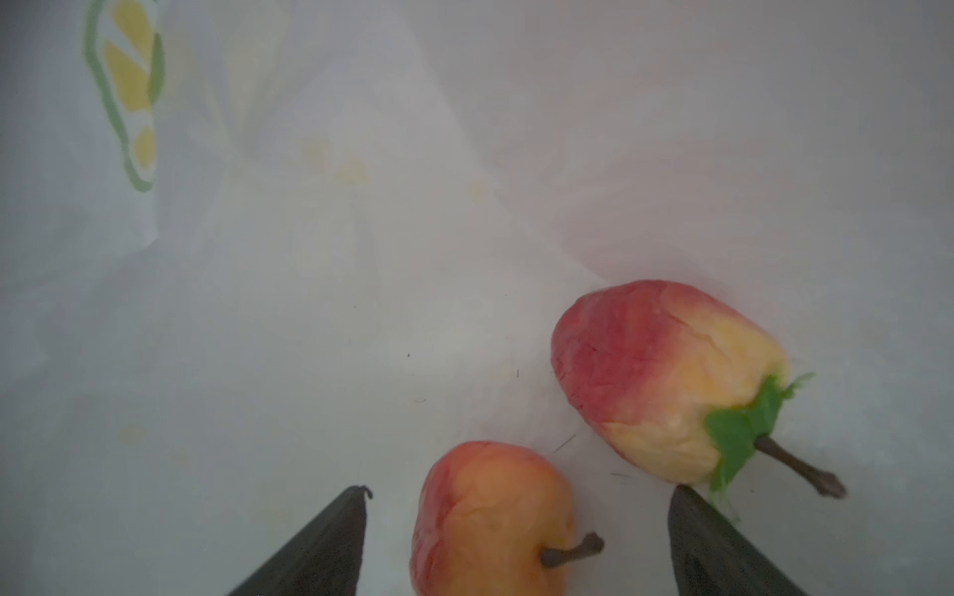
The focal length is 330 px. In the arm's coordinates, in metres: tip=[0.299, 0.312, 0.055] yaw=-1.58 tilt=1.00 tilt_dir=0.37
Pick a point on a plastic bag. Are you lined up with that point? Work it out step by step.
Plastic bag: pixel (309, 259)
Going straight down, the gripper lands at: (544, 485)
Offset right in the image ≈ -0.170 m
Offset up in the image ≈ 0.139 m
Image right, in the arm's axes = (cos(yaw), sin(yaw)) = (cos(-1.58), sin(-1.58)) = (-0.009, -1.000)
Image up, in the arm's axes = (-sin(yaw), cos(yaw)) = (1.000, -0.009)
Move = offset right × image right + offset up × image up = -0.170 × (-0.009, -1.000) + 0.139 × (1.000, -0.009) = (0.141, 0.169) m
New position = tip + move = (0.299, 0.312) + (0.141, 0.169) = (0.440, 0.481) m
Length of the move = √(0.141² + 0.169²) = 0.220 m
Lined up (within 0.02 m)? 0.220 ≥ 0.02, so no
